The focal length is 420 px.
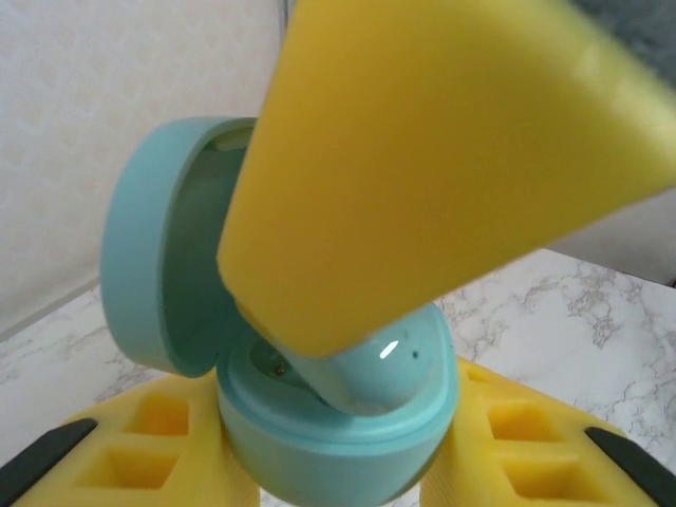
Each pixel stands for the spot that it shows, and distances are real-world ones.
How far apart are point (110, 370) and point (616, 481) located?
1.650ft

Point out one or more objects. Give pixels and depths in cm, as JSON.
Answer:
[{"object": "hinged lid", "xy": [148, 254], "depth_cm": 5.4}]

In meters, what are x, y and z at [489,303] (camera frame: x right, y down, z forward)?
(0.208, 0.068, 0.555)

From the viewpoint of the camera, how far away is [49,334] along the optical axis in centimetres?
49.5

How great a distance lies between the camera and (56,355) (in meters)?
0.471

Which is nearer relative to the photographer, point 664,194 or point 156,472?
point 156,472

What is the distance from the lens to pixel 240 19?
67.2 cm

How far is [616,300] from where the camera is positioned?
56.5 centimetres

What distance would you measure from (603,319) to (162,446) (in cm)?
60.8

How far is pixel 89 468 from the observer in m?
0.055

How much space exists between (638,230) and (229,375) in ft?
2.491

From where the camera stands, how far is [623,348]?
1.630 ft

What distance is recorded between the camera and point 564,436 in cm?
6.5

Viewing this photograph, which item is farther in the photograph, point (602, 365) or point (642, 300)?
point (642, 300)

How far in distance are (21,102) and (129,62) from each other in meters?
0.143

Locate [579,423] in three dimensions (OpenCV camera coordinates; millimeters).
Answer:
(41, 28, 68)

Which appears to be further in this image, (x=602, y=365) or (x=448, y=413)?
(x=602, y=365)

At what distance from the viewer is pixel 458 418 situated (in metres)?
0.069
